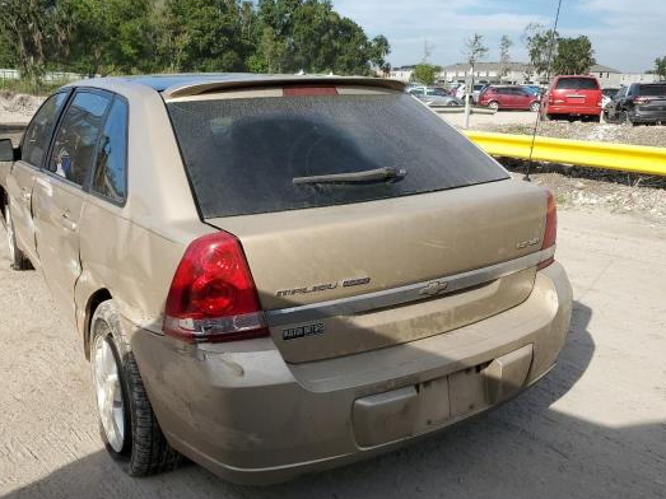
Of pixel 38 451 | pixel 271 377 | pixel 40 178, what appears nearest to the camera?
pixel 271 377

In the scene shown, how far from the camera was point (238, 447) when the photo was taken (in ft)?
7.02

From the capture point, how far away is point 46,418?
128 inches

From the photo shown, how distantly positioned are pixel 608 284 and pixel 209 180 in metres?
4.05

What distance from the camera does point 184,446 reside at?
2366 mm

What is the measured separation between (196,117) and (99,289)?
0.91m

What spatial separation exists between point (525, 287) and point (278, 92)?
140 cm

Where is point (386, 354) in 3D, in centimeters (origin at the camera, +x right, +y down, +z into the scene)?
(20, 39, 233)

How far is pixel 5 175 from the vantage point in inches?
198

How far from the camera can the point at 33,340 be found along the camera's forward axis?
4.17 metres

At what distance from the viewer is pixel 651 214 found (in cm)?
778

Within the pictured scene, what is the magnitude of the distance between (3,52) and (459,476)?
83.6m

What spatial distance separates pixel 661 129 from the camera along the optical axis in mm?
15048

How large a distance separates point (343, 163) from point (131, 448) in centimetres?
153

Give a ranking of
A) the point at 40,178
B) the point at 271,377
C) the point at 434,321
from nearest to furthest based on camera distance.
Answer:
1. the point at 271,377
2. the point at 434,321
3. the point at 40,178

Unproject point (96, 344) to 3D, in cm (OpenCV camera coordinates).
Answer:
(-112, 45, 300)

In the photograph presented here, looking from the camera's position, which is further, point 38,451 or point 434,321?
point 38,451

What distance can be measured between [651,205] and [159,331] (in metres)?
7.45

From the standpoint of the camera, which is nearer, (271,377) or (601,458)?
(271,377)

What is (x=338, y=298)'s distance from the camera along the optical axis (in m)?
2.22

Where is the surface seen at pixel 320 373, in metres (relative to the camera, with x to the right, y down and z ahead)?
(-0.04, 0.43, 2.19)

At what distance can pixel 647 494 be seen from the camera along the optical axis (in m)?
2.61

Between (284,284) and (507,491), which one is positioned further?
(507,491)
